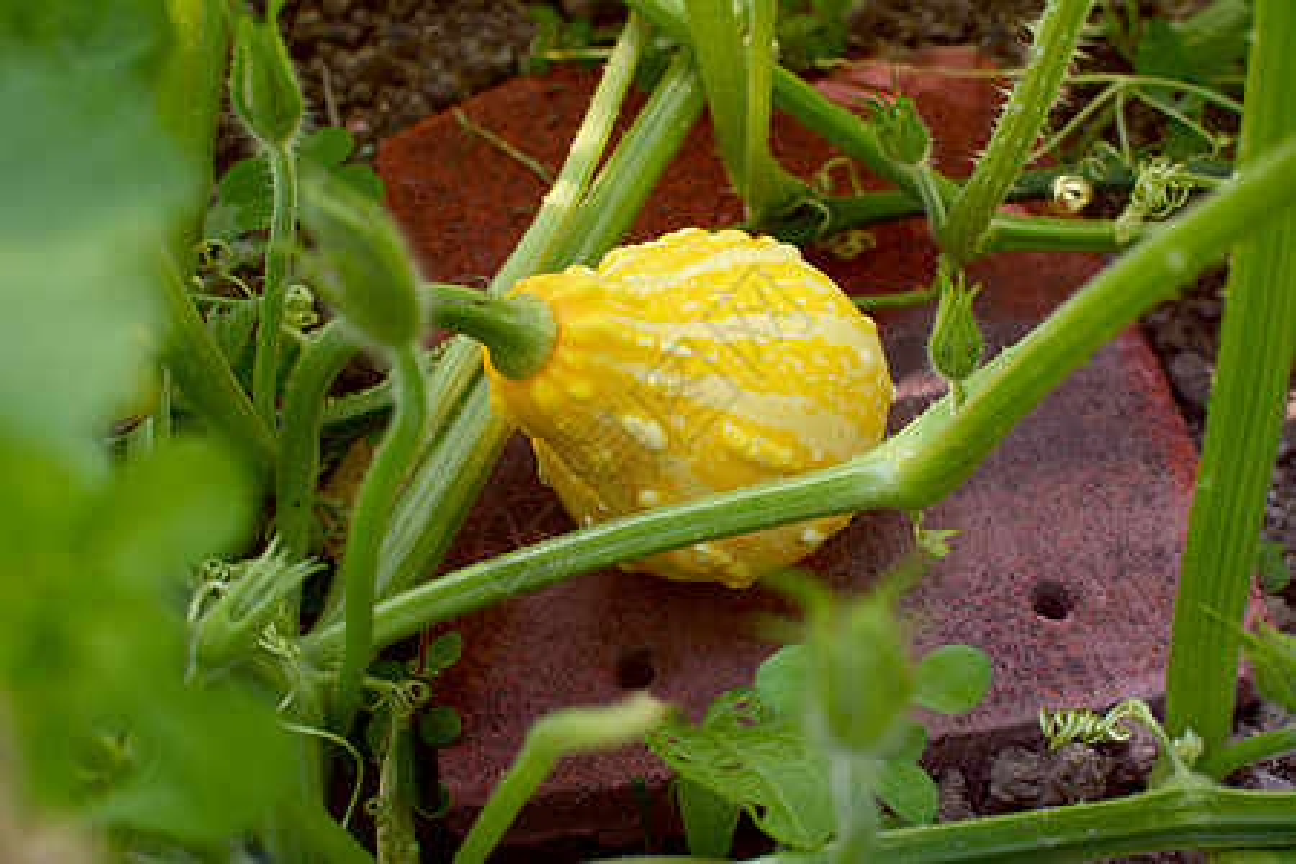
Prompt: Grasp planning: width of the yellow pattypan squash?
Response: 87 mm

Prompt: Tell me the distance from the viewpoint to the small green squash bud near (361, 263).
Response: 395 mm

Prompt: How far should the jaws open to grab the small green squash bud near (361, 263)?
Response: 17 mm

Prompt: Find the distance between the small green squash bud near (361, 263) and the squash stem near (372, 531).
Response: 67 mm

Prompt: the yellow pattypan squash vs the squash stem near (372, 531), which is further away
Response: the yellow pattypan squash

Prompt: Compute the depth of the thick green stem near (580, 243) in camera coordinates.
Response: 615 mm

